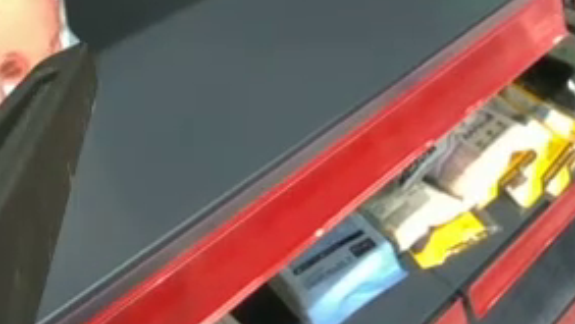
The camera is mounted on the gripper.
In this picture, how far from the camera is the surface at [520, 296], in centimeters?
Estimated at 115.8 cm.
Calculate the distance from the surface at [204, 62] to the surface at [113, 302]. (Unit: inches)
The distance is about 6.0 in.
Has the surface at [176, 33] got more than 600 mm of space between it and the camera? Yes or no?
no
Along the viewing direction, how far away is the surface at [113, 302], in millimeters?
293 mm or so.
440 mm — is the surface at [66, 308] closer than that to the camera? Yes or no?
yes
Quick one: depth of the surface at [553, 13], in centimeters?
43.9 cm or so.
